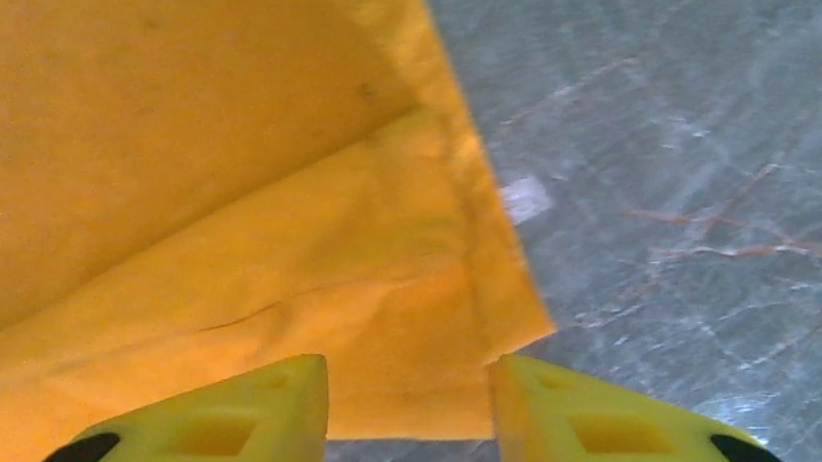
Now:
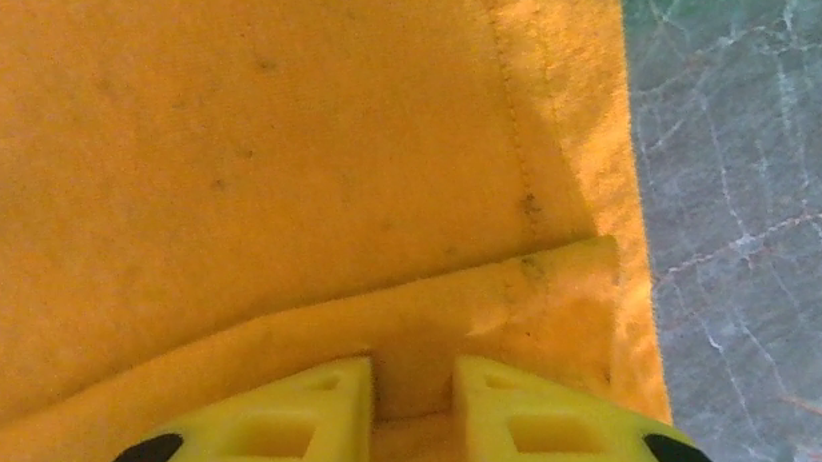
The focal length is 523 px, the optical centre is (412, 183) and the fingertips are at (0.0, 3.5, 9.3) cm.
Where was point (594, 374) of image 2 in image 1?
[445, 215]
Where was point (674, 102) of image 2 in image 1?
out of view
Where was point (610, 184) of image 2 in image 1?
[425, 65]
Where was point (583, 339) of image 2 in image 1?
[430, 189]
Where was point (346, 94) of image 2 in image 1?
[212, 33]
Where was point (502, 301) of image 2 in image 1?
[362, 172]
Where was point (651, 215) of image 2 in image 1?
[473, 83]
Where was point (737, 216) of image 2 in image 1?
[552, 73]
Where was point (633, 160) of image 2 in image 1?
[440, 44]
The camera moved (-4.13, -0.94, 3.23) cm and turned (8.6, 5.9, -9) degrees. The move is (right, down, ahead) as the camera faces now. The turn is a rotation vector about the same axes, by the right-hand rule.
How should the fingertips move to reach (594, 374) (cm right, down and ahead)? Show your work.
In image 1: (445, 215)
Lens distortion: small
With the camera's turn undone = (445, 215) rotated by (-8.6, -5.9, 9) degrees = (380, 295)
Shift in x = 380 - 594 = -214 px
Pixels from centre = 380 - 412 = -32 px
Depth = (focal length × move right - pixels from centre × move ahead) / shift = (523 × (-4.13) - (-32) × 3.23) / (-214) = (-2159.99 - (-103.36)) / (-214) = -2056.63 / (-214) = 9.6 cm
Right of the camera = (x - centre x) × depth / focal length = (594 - 412) × 9.6 / 523 = 3.3 cm
Down from the camera = (y - centre y) × depth / focal length = (374 - 183) × 9.6 / 523 = 3.5 cm
From the fingertips = (right, down, depth) - fingertips = (3.3, 3.5, 9.6) - (0.0, 3.5, 9.3) = (3.3, 0.0, 0.3) cm
Between the fingers? maybe
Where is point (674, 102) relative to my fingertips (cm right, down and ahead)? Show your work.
In image 1: out of view, so can't triangulate
Depth by eye ≈ 9.6 cm
Right of the camera = (x - centre x) × depth / focal length = (674 - 412) × 9.6 / 523 = 4.8 cm
Down from the camera = (y - centre y) × depth / focal length = (102 - 183) × 9.6 / 523 = -1.5 cm
From the fingertips = (right, down, depth) - fingertips = (4.8, -1.5, 9.6) - (0.0, 3.5, 9.3) = (4.8, -5.0, 0.3) cm
Between the fingers? no
